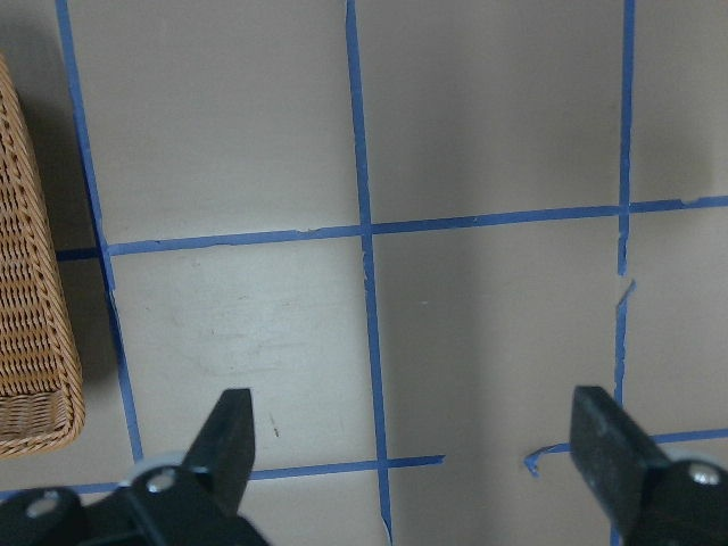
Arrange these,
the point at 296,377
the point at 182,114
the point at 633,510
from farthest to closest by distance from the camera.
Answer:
the point at 296,377
the point at 182,114
the point at 633,510

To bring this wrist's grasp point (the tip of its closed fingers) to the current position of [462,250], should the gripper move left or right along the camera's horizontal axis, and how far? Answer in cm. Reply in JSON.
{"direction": "right", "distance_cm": 7.1}

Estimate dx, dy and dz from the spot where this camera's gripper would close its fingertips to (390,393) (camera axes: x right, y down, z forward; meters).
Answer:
(0.005, 0.080, 0.359)

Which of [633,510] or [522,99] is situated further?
[522,99]

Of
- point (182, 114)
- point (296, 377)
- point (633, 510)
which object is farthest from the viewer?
point (296, 377)

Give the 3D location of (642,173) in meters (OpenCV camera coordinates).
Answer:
(0.245, -0.089, 0.485)

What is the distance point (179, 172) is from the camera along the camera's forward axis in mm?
469

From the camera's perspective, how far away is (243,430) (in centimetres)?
13.5

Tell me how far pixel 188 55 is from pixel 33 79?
133 mm

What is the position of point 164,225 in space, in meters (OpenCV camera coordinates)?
(-0.188, -0.041, 0.478)

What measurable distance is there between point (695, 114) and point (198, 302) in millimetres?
483

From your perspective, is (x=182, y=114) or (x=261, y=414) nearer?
(x=182, y=114)

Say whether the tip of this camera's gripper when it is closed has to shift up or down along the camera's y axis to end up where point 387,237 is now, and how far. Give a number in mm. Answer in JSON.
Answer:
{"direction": "up", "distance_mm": 70}

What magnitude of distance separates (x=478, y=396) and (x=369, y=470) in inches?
5.22

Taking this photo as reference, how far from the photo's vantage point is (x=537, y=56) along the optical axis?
461 mm

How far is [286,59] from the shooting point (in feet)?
1.490

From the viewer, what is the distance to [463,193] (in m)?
0.483

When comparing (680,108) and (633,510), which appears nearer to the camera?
(633,510)

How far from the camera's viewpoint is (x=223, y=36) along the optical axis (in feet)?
1.471

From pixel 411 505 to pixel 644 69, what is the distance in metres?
0.469

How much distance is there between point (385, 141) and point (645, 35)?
24.4 cm

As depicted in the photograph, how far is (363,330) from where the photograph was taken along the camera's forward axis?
505 millimetres

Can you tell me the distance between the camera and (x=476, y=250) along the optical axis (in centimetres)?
49.4

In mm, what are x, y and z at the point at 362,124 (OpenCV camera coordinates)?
(-10, -129, 467)

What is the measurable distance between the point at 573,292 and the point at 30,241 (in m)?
0.469

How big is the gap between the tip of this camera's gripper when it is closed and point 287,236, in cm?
34.5

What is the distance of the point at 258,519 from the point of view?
54.0 cm
